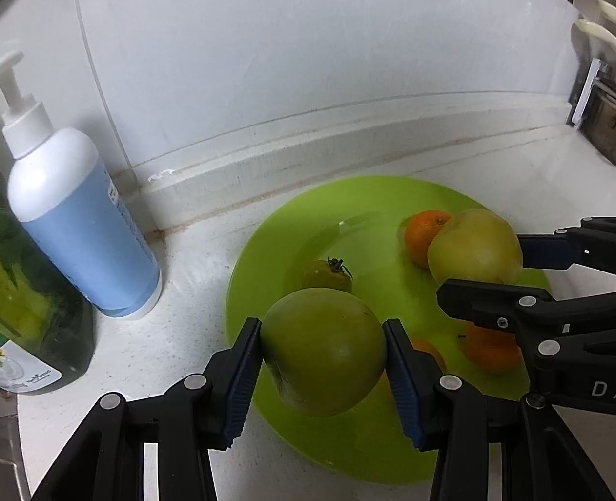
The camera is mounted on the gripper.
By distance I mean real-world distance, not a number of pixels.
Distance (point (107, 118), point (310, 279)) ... 7.2 inches
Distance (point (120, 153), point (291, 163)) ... 5.6 inches
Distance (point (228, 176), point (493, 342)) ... 8.6 inches
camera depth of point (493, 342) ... 5.1 inches
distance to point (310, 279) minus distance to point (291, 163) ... -3.1 inches
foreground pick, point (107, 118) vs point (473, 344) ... Point (473, 344)
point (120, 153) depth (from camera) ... 7.4 inches
